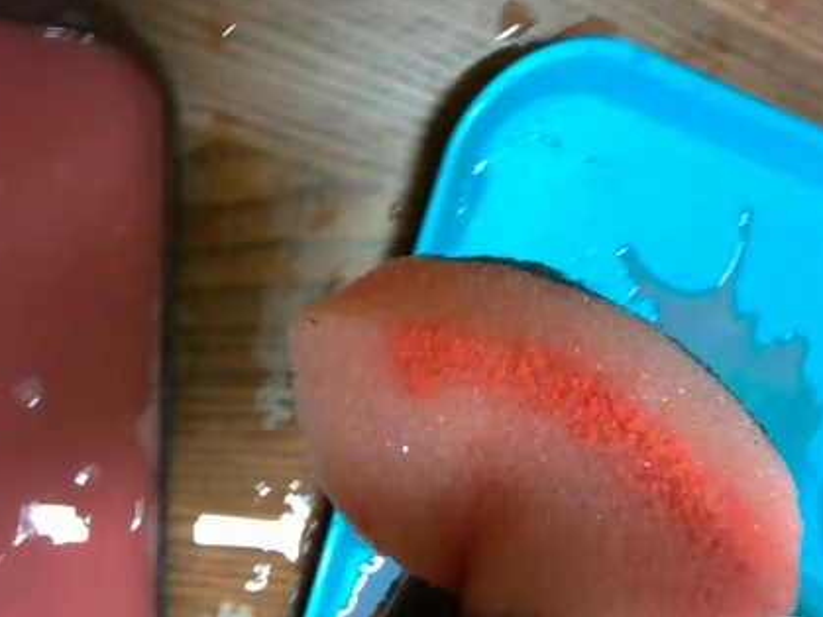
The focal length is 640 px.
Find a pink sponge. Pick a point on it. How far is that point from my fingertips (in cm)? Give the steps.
Where the fingertips would meet: pixel (467, 572), depth ≈ 9.5 cm
Pink sponge: pixel (547, 462), depth ≈ 7.3 cm
Ahead = object depth - fingertip depth = 7.3 - 9.5 = -2.2 cm
Right of the fingertips ≈ 0.9 cm
Down from the fingertips ≈ -2.0 cm
Straight-line distance = √(ahead² + right² + down²) = √((-2.2)² + 0.9² + (-2.0)²) = 3.1 cm
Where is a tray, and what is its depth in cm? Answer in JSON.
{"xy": [796, 254], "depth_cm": 24.8}
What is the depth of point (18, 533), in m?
0.198
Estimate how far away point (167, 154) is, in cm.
17.6
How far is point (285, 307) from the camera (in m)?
0.202
